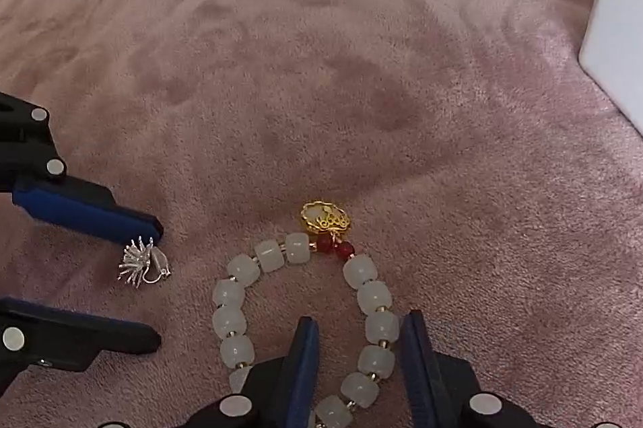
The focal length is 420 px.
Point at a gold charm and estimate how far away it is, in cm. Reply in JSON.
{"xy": [319, 215], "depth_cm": 14.9}
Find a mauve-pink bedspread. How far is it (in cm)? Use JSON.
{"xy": [244, 33], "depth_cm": 20.8}
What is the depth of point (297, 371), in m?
0.09
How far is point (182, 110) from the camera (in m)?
0.18
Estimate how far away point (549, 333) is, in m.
0.12
